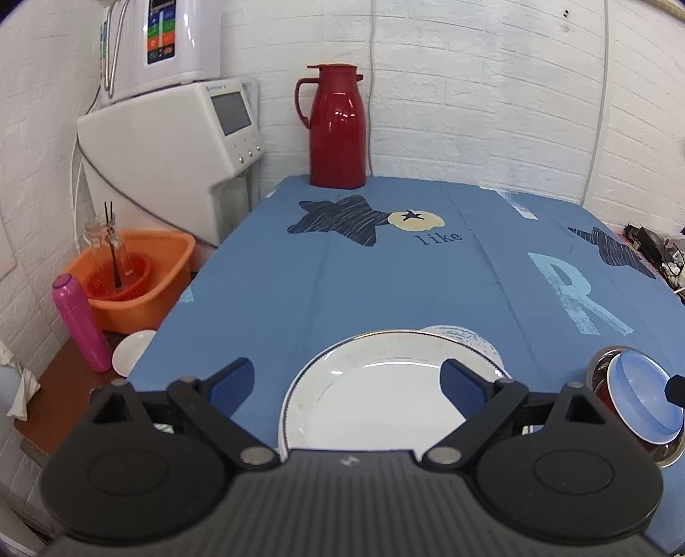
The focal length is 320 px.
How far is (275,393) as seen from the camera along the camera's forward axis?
0.874ft

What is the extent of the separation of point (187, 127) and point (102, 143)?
26.8 cm

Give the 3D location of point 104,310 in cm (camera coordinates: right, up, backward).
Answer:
(-48.6, -5.1, -47.6)

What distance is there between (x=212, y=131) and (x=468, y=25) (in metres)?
0.658

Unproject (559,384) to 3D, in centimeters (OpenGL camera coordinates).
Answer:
(21.1, -10.3, -26.7)

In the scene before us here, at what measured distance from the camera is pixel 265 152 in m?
0.790

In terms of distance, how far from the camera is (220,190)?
66.9cm

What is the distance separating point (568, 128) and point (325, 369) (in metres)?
0.907

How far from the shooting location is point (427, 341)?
26.9 cm

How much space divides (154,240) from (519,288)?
30.47 inches

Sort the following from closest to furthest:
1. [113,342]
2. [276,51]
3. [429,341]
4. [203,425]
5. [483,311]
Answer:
1. [203,425]
2. [429,341]
3. [483,311]
4. [113,342]
5. [276,51]

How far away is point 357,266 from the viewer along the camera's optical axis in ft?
1.439

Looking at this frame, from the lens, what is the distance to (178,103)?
49.3 centimetres

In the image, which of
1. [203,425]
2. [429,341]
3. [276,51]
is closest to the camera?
[203,425]

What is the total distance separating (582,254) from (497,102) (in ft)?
1.470

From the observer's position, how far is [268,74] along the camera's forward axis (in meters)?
0.662

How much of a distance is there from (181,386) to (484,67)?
2.858 feet

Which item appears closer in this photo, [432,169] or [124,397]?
[124,397]

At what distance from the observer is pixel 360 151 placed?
69.7cm

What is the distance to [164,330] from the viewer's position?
1.046ft

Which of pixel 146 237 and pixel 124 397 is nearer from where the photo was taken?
pixel 124 397

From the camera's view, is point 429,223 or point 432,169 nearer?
point 429,223

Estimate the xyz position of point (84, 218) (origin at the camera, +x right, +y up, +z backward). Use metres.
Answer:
(-0.784, 0.191, -0.661)
